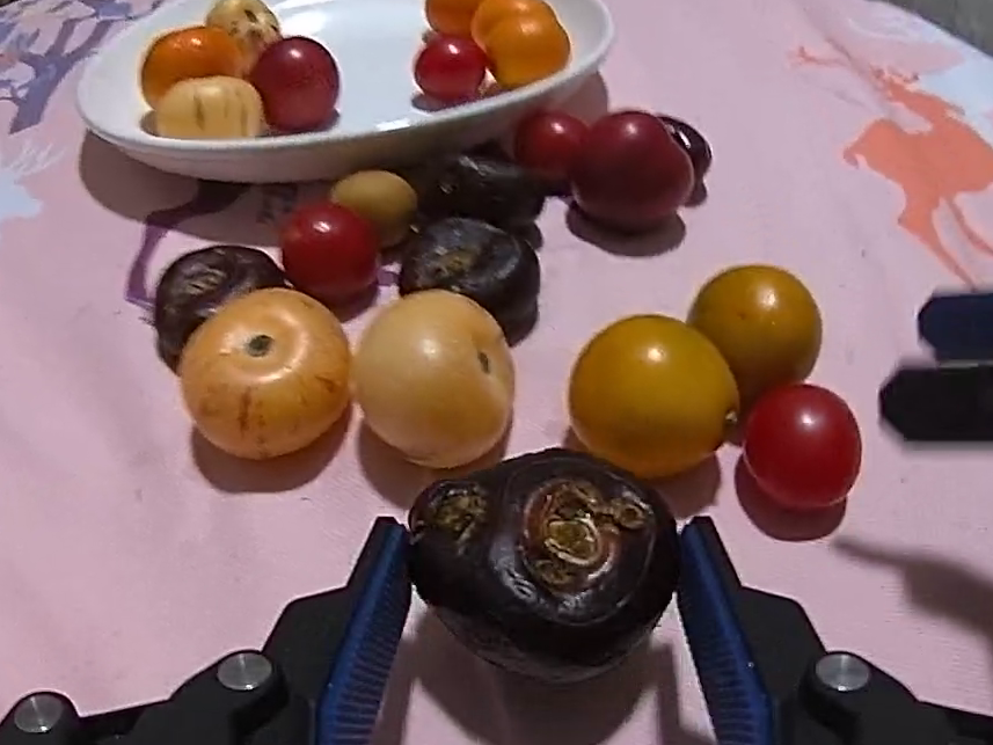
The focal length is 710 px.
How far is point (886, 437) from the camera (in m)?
0.178
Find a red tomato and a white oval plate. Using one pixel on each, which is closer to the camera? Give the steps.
Red tomato: pixel (802, 445), depth ~ 15.1 cm
White oval plate: pixel (344, 155), depth ~ 22.4 cm
Compare the depths: 15.1 < 22.4
Closer to the camera: red tomato
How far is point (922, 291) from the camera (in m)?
0.221
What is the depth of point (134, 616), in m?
0.132
